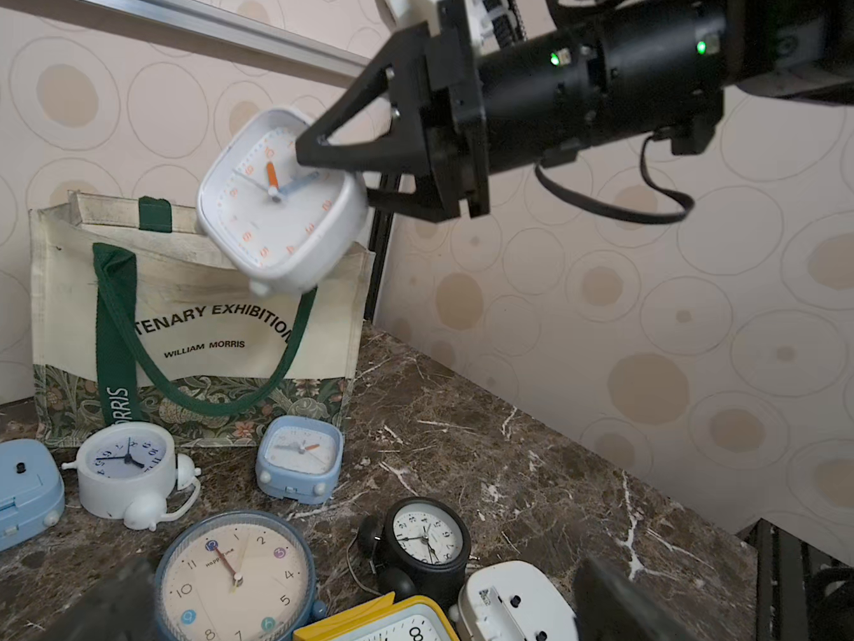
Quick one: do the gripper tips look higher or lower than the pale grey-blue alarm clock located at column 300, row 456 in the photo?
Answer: lower
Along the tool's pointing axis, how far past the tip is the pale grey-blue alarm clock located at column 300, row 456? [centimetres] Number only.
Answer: 30.4
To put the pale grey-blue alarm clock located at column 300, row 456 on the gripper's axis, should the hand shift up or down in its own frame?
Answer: down
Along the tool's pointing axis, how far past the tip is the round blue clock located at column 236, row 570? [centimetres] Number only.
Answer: 16.9
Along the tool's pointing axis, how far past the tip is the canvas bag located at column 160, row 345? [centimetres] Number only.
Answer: 30.3
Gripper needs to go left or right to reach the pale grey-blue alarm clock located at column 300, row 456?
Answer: left
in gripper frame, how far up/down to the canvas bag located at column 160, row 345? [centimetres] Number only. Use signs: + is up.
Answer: -10.4
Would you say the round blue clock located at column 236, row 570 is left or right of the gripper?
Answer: left
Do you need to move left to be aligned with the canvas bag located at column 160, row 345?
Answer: yes
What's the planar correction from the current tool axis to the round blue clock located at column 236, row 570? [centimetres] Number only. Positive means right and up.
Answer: -10.4, -22.7
